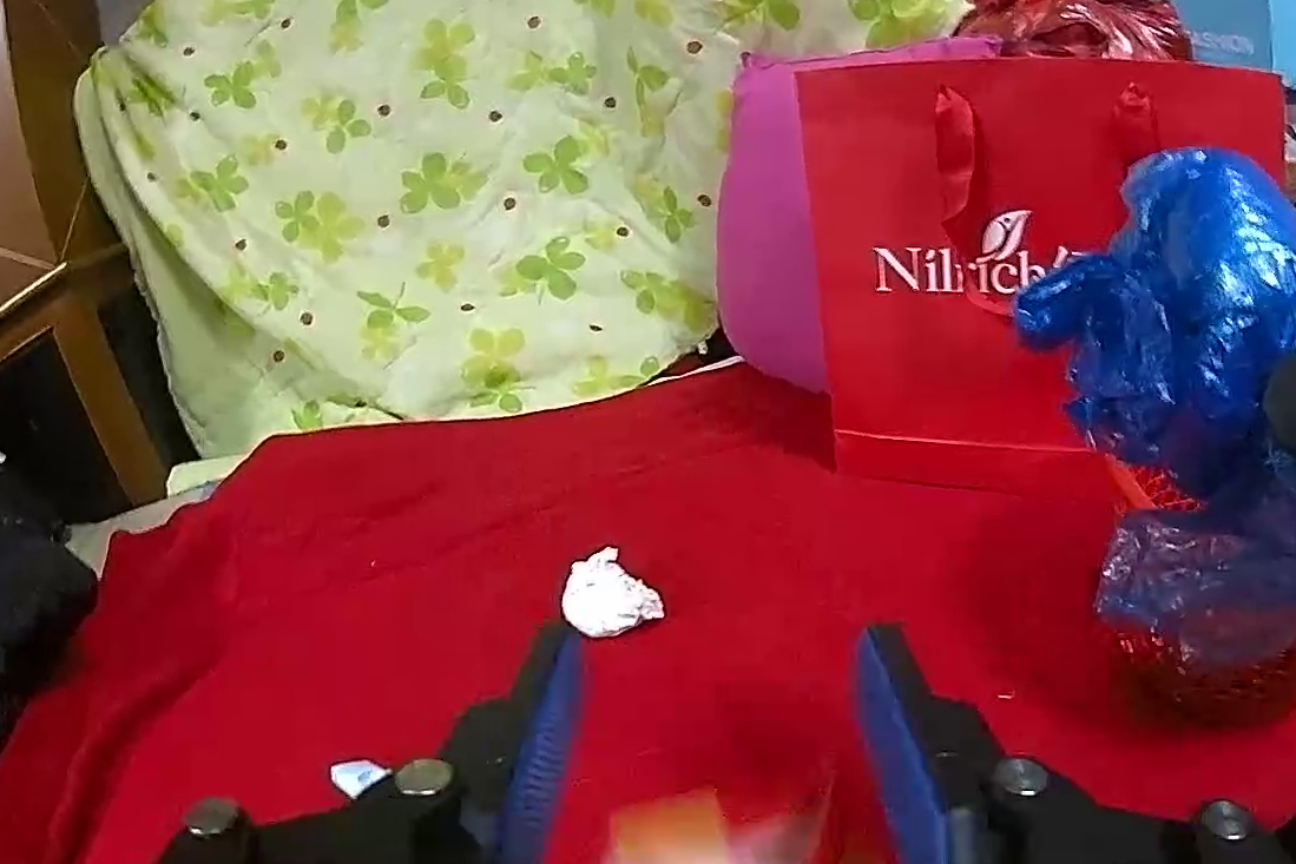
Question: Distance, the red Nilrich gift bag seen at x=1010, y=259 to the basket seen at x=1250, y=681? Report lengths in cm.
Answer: 30.2 centimeters

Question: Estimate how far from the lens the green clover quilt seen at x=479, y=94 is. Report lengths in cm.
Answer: 97.1 centimeters

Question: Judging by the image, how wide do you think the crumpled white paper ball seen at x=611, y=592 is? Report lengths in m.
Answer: 0.061 meters

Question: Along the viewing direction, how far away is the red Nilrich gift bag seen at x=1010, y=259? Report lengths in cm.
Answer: 43.9 centimeters

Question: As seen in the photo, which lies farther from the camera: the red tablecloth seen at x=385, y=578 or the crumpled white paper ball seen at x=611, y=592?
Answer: the red tablecloth

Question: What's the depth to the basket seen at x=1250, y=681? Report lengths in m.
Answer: 0.284 meters

